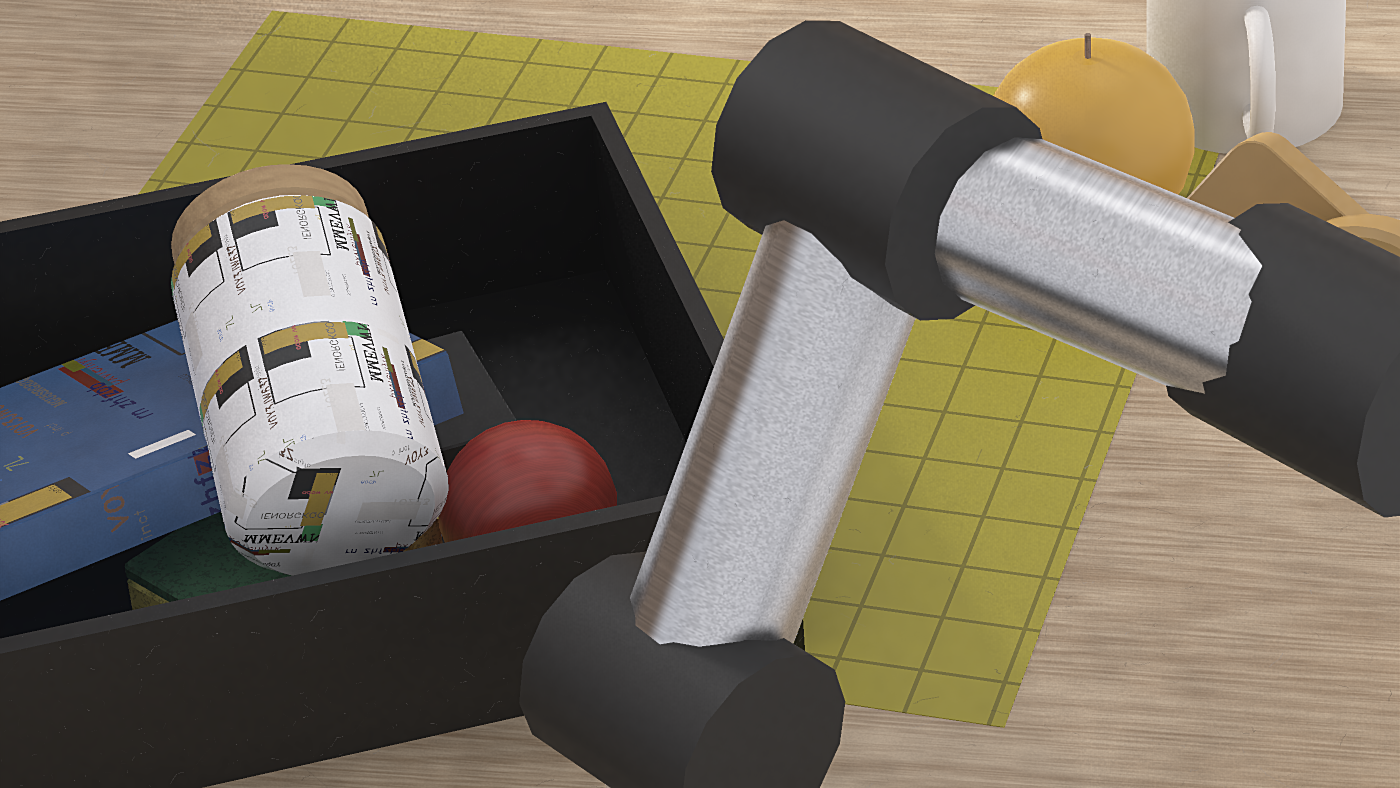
farther one between the mug at 1253,65 and the jar at 304,372:
The mug
point 226,499 distance from viewpoint:
1.4 metres
camera-to-point 1230,721 distance:
1.4 metres
point 596,711 camera range:
1.3 metres
point 933,54 depth:
1.8 metres
closest between point 1284,553 and point 645,711:
Point 645,711
point 374,641 range from camera:
1.4 metres
